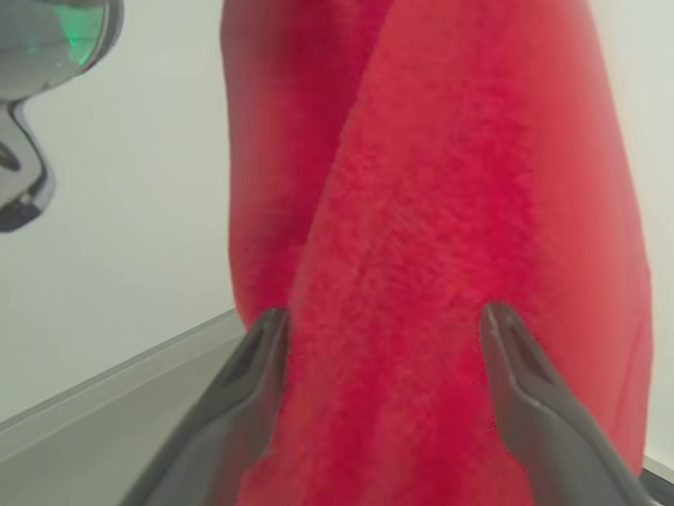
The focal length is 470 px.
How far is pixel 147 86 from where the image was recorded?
693 millimetres

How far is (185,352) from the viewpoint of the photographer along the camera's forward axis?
88.9 cm

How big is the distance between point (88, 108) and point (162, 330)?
37.9 centimetres

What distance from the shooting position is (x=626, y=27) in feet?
1.57

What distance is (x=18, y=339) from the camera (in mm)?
682

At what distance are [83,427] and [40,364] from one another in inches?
6.16

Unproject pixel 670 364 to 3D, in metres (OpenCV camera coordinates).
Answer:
(0.423, 0.141, 0.556)

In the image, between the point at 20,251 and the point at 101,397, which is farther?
the point at 101,397

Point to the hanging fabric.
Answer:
(436,134)

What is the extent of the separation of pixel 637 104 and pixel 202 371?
0.83m

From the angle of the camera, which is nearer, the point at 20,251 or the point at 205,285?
the point at 20,251

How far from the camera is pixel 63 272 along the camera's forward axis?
0.70 metres

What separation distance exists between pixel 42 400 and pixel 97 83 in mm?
473

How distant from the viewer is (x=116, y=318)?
777 mm

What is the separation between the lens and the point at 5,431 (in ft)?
2.33

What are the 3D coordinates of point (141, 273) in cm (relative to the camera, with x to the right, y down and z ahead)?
(-31.4, 3.4, 78.1)

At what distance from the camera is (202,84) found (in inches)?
29.40
